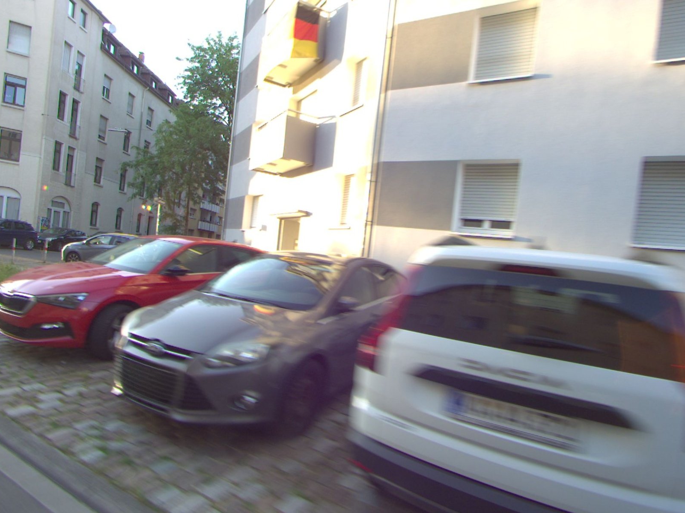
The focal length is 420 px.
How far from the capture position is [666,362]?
172cm

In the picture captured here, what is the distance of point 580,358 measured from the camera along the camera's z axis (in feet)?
7.01

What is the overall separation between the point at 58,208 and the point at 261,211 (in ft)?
76.4

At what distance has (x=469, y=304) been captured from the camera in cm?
211

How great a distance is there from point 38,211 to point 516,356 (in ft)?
110

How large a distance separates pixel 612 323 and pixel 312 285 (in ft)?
14.8

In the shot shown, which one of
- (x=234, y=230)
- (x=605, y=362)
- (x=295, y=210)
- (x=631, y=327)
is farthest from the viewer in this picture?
(x=234, y=230)

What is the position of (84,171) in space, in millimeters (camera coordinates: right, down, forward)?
(-20493, -6506, 32851)

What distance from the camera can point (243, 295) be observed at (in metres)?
4.17

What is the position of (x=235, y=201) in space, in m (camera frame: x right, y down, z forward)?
(-4.63, -2.28, 18.10)

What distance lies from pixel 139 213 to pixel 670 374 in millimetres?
46025

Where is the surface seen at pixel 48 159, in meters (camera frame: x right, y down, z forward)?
(-20.50, -6.55, 28.82)

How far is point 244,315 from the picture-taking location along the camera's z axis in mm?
3540

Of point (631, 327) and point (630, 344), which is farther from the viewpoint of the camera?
point (630, 344)

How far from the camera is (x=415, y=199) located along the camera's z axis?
856 cm

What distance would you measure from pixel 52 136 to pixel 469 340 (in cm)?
3432

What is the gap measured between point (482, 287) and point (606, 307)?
501mm

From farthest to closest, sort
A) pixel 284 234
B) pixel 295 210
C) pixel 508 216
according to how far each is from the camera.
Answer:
pixel 284 234 → pixel 295 210 → pixel 508 216

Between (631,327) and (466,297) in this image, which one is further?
(466,297)

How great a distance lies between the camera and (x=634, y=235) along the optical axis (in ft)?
23.2

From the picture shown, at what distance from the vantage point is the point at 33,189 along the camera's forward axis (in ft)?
92.0

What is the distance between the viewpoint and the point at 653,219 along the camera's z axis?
23.0 feet

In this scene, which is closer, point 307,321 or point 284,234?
point 307,321
